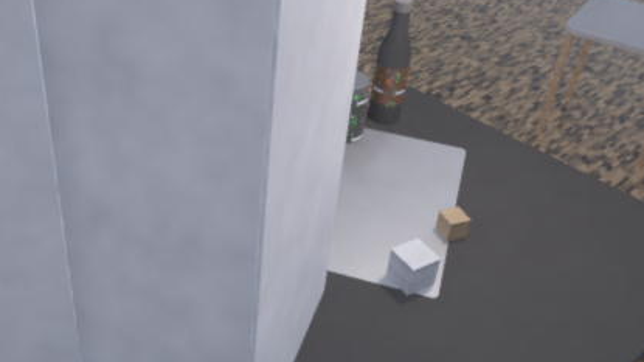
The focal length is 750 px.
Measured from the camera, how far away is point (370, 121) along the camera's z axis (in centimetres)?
141.7

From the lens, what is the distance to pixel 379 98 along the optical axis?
54.57 inches

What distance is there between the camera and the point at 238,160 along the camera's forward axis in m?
0.569

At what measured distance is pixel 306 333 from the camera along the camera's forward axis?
0.979m

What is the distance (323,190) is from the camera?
0.837 metres

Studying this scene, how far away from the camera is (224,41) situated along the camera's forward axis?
1.689 feet

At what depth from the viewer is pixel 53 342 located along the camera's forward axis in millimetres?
741
